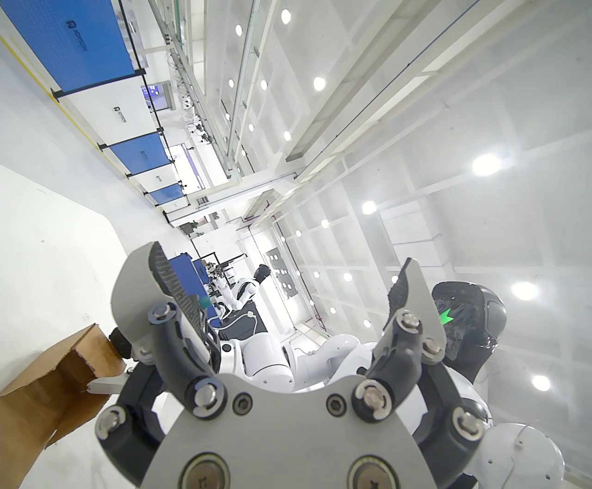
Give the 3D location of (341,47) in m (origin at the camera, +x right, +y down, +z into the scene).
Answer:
(0.819, -3.154, 3.265)

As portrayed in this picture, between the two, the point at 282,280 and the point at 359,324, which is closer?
the point at 359,324

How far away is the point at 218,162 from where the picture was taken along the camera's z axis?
7.13m

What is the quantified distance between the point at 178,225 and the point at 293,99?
15.838 feet

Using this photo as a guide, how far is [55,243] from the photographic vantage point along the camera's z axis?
42.7cm

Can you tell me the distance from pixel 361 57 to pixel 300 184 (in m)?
3.40

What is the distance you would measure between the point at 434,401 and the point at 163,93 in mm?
7803

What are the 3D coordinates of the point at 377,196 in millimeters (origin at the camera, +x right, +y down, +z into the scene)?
(1868, -1134, 4592)

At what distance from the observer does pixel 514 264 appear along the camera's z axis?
307.5 centimetres

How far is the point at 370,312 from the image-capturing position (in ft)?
20.00

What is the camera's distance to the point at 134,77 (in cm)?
295.0

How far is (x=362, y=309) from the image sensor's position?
249.14 inches

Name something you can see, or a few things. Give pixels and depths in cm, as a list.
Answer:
- ceiling lights [486,164]: 285.1 cm

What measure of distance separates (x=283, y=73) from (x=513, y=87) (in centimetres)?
401.8

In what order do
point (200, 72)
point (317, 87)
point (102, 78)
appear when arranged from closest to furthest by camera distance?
1. point (102, 78)
2. point (317, 87)
3. point (200, 72)

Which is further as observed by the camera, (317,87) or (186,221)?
(186,221)

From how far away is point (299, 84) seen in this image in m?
4.34

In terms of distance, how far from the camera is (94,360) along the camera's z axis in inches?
10.41
